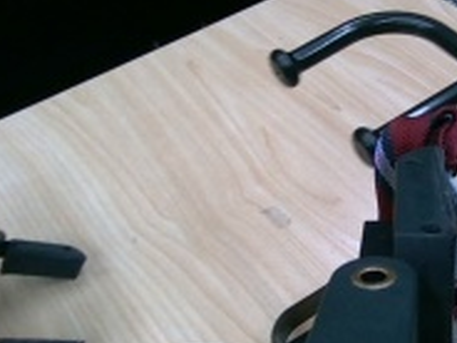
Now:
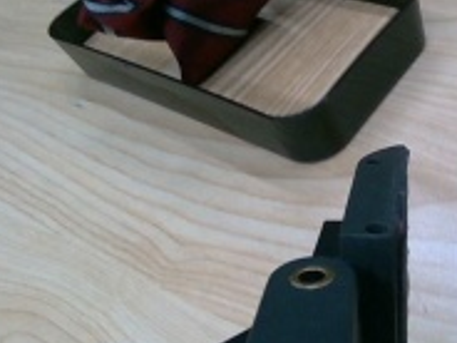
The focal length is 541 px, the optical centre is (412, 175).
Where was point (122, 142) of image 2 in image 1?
out of view
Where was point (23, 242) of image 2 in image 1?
out of view
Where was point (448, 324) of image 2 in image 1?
out of view
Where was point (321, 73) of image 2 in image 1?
out of view
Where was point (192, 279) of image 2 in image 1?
out of view
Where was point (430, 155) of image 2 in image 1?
out of view
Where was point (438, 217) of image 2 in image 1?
out of view
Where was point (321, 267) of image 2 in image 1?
on the gripper
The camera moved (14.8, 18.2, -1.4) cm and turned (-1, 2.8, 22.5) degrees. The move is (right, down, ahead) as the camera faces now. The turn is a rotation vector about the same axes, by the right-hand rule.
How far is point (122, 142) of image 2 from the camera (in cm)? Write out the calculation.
Same point in image 1: out of view, so can't triangulate
Depth ≈ 26.8 cm
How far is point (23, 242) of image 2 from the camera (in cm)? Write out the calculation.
Same point in image 1: out of view, so can't triangulate
Depth ≈ 24.1 cm
